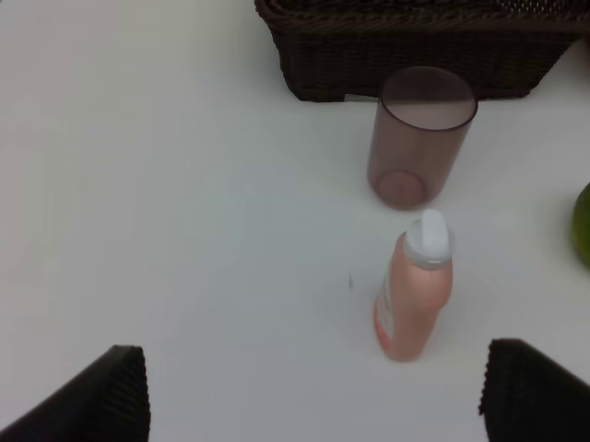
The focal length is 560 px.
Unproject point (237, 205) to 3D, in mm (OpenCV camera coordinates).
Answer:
(-52, -16, 463)

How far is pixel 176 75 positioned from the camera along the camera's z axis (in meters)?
0.547

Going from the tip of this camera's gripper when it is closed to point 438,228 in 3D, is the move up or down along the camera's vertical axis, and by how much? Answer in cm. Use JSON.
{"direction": "up", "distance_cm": 2.8}

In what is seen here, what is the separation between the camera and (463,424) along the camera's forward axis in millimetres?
370

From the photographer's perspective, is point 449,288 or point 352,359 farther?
point 352,359

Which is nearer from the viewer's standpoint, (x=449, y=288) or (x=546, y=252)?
(x=449, y=288)

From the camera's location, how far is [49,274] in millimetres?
420

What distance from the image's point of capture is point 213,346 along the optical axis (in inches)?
15.49

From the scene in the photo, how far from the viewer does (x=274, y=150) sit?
19.62 inches

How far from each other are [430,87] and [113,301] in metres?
0.278

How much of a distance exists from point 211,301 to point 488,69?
314 millimetres

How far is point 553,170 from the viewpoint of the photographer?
49.8 cm

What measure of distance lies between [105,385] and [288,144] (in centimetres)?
41.6

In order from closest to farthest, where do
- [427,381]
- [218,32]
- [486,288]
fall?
[427,381], [486,288], [218,32]

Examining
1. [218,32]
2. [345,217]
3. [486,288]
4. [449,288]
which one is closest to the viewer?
[449,288]

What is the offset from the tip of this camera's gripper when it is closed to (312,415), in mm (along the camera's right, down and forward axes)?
(4, 95, 246)

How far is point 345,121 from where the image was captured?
0.523 metres

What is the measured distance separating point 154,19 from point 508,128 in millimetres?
375

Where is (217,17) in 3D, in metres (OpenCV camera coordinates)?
(-0.088, -0.222, 0.600)

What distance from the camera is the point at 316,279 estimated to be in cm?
42.7

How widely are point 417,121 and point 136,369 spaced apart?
1.090 feet

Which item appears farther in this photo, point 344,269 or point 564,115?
point 564,115

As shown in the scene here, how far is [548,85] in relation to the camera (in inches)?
22.05

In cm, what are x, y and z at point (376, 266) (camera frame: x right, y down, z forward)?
(6.0, 3.2, 43.5)

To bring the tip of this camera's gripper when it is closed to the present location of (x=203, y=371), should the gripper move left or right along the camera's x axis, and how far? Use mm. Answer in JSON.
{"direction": "left", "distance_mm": 69}

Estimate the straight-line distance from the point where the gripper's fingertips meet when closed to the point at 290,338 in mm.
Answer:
280

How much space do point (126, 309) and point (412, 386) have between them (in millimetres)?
209
